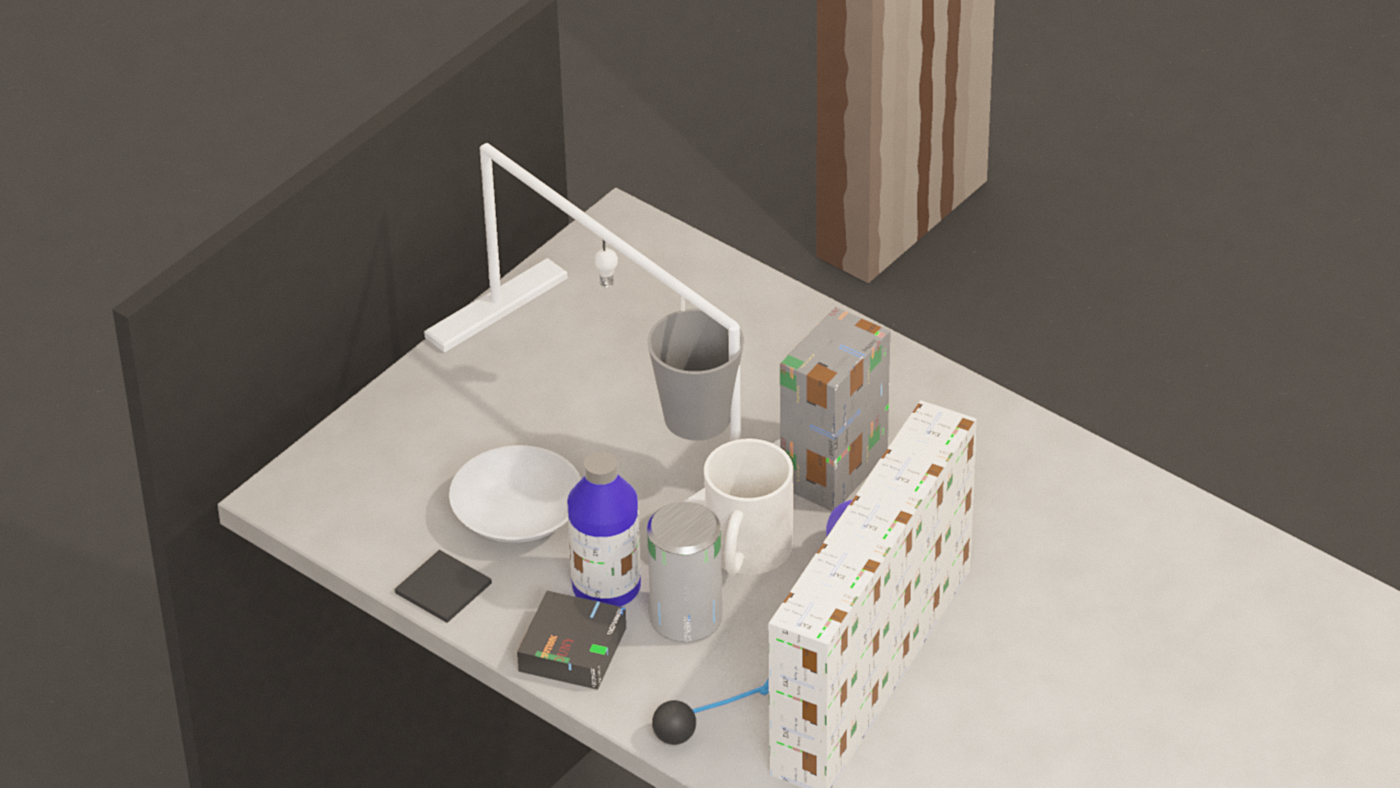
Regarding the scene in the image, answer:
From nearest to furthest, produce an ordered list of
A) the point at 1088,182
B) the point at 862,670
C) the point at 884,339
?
the point at 862,670
the point at 884,339
the point at 1088,182

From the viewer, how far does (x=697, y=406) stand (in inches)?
140.83

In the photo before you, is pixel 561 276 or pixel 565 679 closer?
pixel 565 679

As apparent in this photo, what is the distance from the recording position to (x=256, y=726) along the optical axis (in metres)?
4.063

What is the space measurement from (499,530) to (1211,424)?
1668mm

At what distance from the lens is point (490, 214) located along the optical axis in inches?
149.29

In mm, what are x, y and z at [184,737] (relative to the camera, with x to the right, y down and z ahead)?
(-528, 352, 3992)

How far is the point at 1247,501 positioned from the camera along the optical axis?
4975 millimetres

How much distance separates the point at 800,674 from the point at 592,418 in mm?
531

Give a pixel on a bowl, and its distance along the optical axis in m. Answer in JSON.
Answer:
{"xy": [514, 493], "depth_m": 3.686}

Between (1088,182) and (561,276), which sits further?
(1088,182)

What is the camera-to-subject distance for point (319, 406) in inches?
153.49

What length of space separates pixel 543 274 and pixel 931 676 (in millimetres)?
653

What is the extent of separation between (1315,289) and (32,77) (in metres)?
1.868

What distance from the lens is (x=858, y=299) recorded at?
527.1cm

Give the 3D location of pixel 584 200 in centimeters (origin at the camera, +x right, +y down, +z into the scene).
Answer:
(-16.1, -27.0, 543.2)

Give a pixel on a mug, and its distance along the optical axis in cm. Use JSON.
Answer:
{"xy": [751, 504], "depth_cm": 354.6}

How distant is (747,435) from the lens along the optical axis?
374.4cm

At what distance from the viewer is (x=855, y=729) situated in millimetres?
3426
